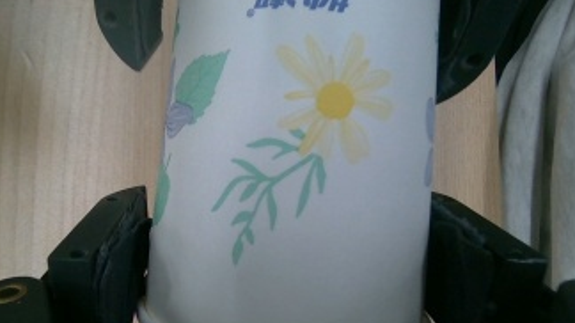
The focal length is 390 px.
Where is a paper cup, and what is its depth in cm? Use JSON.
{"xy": [283, 302], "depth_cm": 5.9}
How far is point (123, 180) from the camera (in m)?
0.153
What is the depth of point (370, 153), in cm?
6.2
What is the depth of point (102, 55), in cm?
15.6
